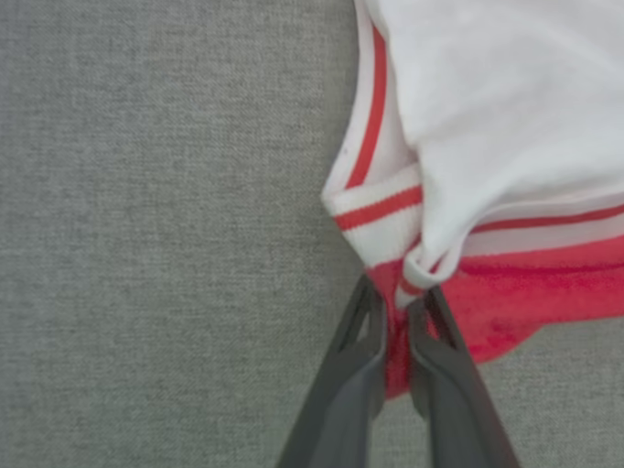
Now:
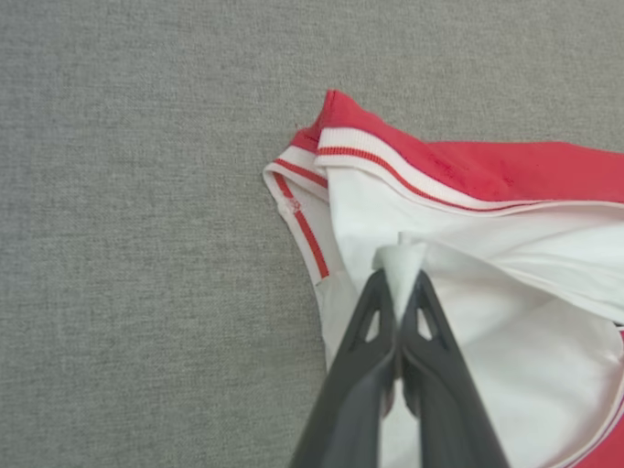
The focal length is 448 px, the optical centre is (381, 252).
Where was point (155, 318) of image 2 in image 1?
[184, 58]
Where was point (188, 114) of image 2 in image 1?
out of view
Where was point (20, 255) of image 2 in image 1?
out of view
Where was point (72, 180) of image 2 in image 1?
out of view
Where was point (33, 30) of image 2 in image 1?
out of view
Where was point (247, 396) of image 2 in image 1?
[291, 164]
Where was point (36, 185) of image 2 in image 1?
out of view
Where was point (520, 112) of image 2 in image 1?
out of view
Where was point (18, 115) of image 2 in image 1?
out of view
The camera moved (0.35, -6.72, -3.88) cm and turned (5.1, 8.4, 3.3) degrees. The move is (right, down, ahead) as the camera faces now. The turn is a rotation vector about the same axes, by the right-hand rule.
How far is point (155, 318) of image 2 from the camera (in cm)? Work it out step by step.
Same point in image 1: (184, 58)
Lens distortion: small
Corrected for the turn = (184, 58) rotated by (-5.1, -8.4, -3.3) degrees = (98, 104)
Shift in y = 104 - 318 = -214 px
Pixels from centre = 104 - 252 = -148 px
Depth = (focal length · move down - pixels from centre · move ahead) / shift = (448 · (-6.72) - (-148) · (-3.88)) / (-214) = (-3010.56 - 574.24) / (-214) = -3584.8 / (-214) = 16.8 cm
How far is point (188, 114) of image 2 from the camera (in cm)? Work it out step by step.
Same point in image 1: out of view, so can't triangulate
Depth by eye ≈ 18.8 cm
